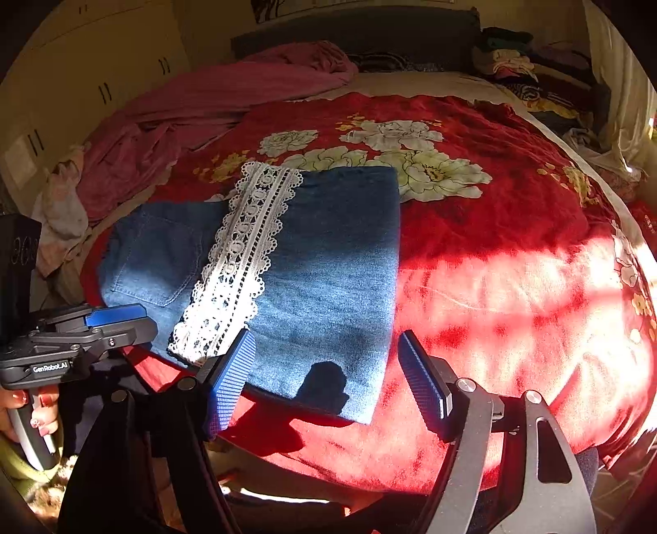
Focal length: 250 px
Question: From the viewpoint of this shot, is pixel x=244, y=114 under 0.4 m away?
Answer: no

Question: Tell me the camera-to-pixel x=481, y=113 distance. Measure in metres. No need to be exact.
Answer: ~0.44 m

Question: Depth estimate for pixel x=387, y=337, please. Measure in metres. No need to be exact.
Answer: ~0.15 m

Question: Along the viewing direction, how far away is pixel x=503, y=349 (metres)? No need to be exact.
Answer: ~0.13 m

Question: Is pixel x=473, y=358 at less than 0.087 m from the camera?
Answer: no

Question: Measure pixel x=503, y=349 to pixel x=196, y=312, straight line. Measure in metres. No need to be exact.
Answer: ~0.23 m

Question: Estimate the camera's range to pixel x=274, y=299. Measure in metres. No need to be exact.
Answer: ~0.18 m

